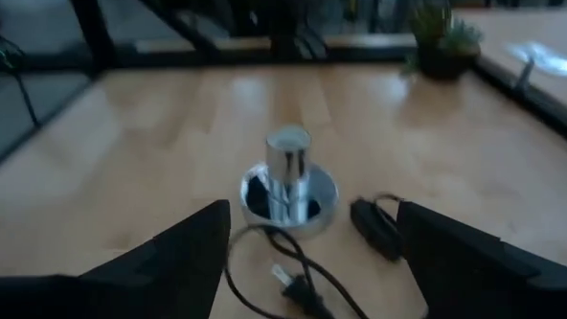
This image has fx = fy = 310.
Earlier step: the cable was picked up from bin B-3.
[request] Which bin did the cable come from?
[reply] Bin B-3.
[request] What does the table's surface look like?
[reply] Light wood planks or grain.
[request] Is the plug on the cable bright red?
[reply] No, it's black.
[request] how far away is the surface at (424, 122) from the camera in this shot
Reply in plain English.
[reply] I'd estimate 43.6 centimeters.
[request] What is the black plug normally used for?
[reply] Connecting a device to power.
